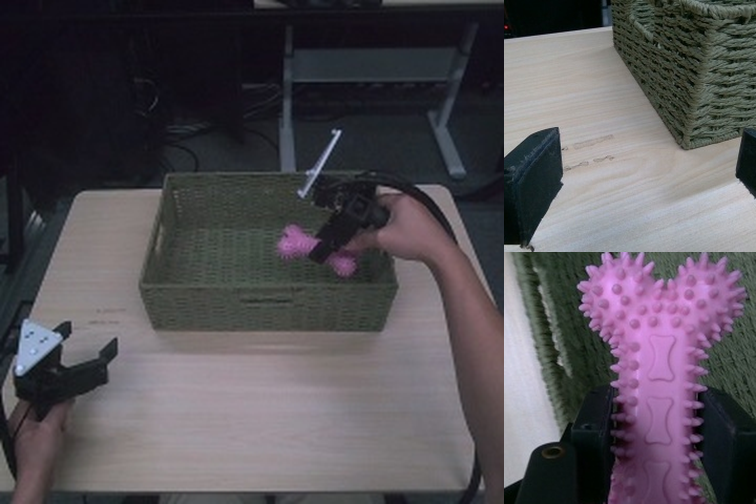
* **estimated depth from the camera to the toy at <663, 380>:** 79 mm
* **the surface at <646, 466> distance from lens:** 76 mm
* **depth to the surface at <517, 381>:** 258 mm
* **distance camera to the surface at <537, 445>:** 252 mm
